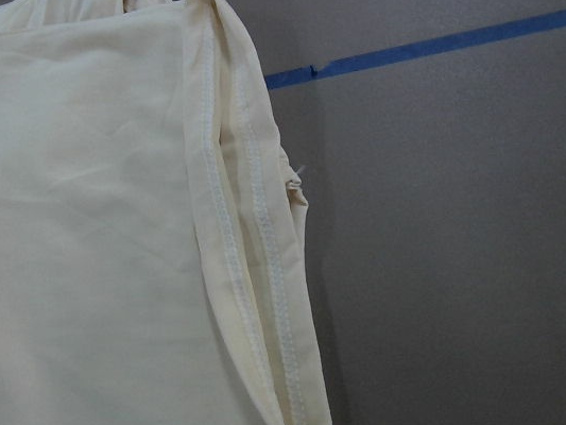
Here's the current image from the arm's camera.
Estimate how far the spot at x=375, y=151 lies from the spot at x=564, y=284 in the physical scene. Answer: Roughly 4.4 inches.
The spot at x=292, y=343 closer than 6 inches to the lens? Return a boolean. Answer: false
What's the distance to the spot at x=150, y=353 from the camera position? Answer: I'd say 10.0 inches.
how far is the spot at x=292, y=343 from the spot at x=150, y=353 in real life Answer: Straight line: 2.9 inches.
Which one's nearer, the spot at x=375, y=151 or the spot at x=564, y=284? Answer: The spot at x=564, y=284 is closest.
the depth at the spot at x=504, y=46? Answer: I'd estimate 10.7 inches.
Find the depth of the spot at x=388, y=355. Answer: About 9.4 inches.
